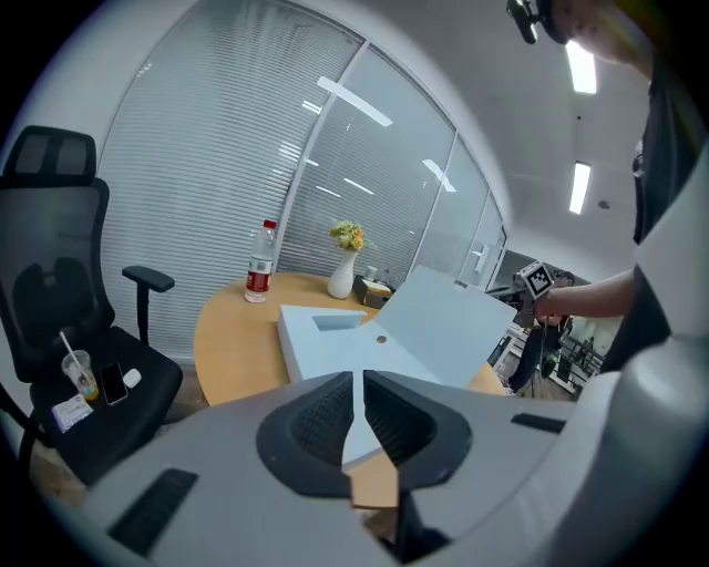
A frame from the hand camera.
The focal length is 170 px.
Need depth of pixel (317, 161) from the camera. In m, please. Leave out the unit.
0.770
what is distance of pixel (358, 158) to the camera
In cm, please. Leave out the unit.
86.6
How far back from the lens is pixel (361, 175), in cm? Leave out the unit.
92.0
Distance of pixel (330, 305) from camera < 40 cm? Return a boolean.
False
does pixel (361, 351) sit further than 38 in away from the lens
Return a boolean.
False
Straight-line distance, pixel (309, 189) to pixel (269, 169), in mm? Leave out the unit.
231
